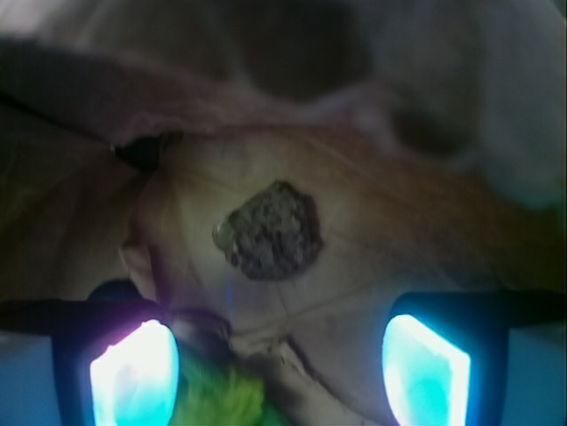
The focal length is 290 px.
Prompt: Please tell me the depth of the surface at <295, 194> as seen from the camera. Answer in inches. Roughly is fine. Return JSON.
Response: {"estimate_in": 4}

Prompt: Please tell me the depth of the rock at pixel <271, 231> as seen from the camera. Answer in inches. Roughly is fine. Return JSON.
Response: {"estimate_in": 4}

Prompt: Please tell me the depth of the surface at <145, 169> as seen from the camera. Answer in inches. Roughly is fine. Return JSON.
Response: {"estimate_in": 5}

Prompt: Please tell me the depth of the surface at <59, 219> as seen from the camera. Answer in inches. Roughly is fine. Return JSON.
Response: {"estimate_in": 4}

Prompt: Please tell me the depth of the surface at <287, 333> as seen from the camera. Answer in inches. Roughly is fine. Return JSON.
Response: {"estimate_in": 4}

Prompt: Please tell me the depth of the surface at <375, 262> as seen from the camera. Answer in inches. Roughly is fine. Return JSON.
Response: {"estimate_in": 5}

